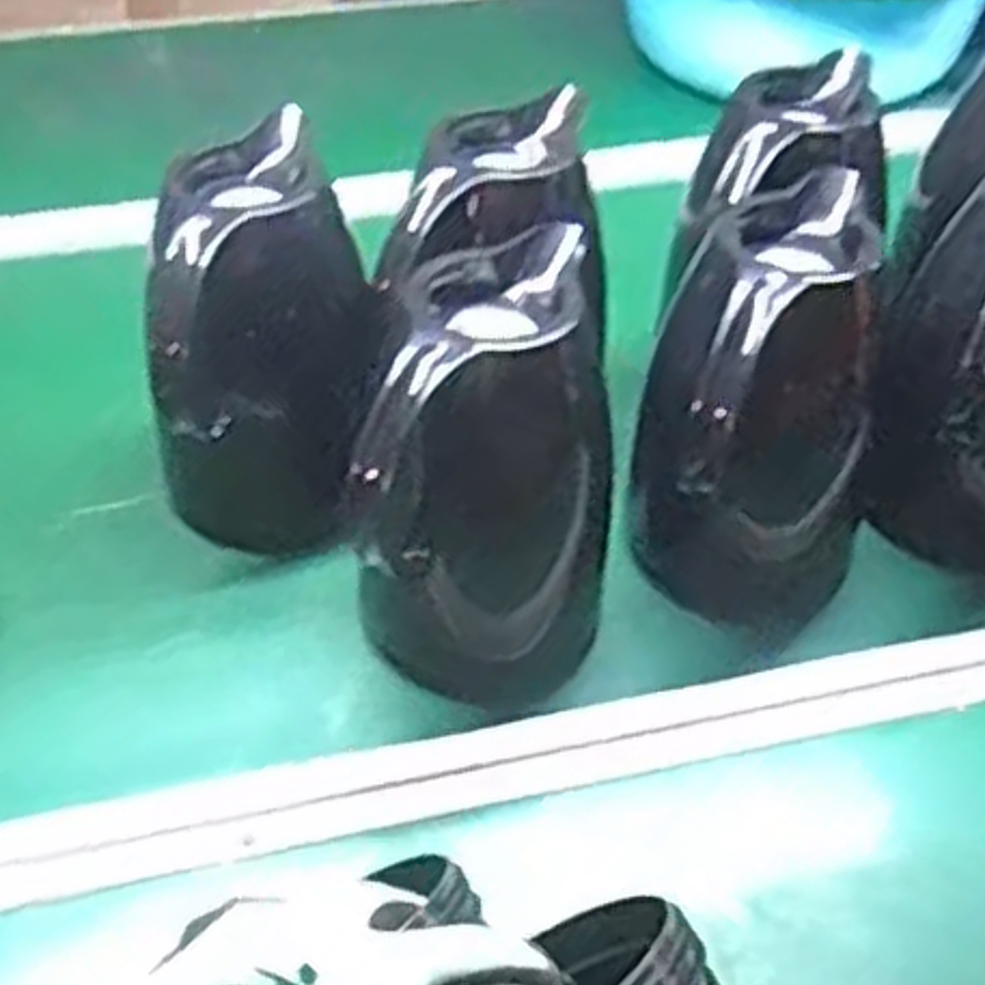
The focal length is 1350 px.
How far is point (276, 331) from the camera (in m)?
0.658
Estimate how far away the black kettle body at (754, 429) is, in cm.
69.0
